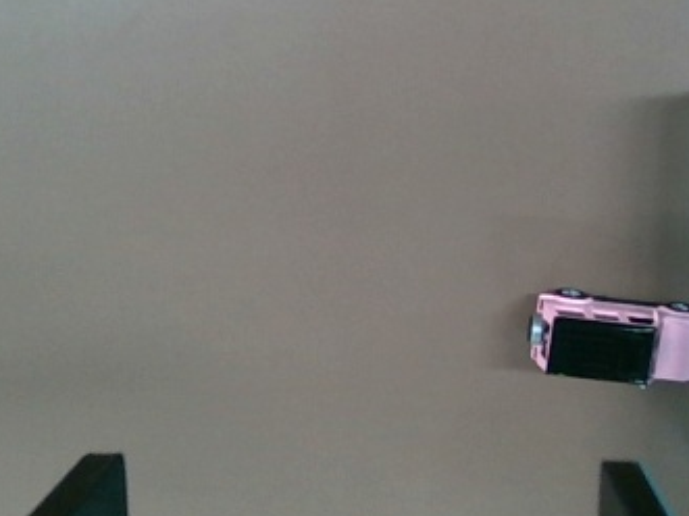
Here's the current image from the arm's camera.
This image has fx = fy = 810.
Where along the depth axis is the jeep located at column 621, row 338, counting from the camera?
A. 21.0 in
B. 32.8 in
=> A
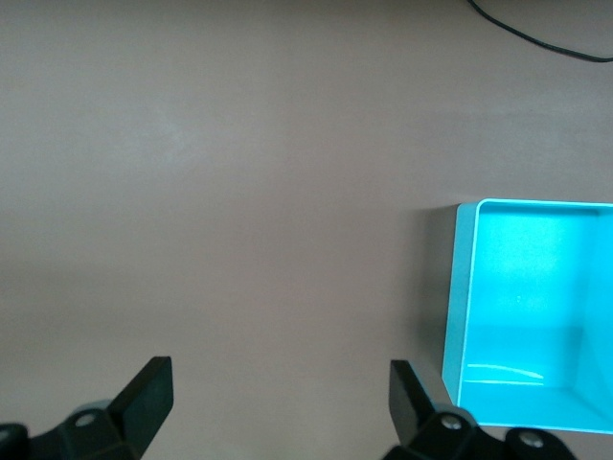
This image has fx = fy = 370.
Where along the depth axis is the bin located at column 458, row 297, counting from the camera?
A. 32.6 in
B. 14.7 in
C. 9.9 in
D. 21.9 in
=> D
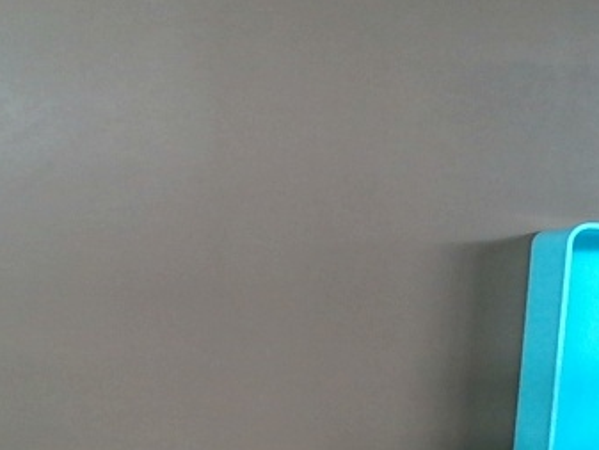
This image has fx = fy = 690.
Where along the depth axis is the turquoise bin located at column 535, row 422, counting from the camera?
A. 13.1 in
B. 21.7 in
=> B
